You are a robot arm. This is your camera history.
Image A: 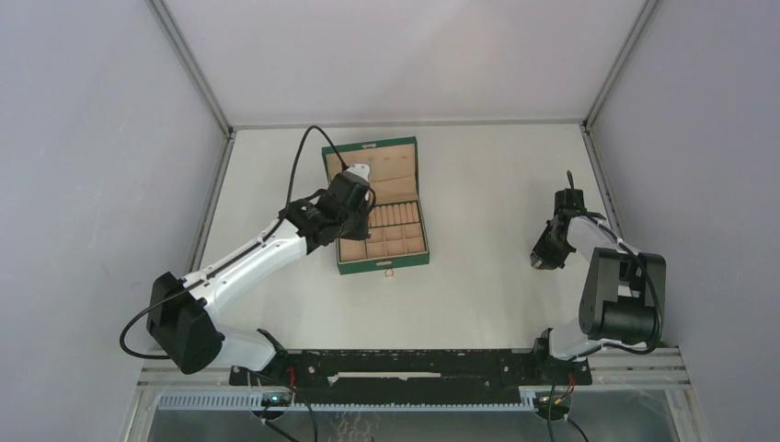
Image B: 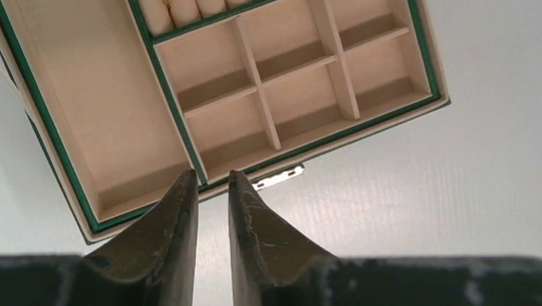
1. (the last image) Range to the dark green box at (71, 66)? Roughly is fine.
That's 228 mm.
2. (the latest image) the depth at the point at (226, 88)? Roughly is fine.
Maybe 246 mm.
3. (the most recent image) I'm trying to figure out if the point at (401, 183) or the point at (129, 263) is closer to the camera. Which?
The point at (129, 263), by the look of it.
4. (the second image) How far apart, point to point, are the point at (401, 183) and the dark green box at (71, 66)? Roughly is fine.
Approximately 248 mm.
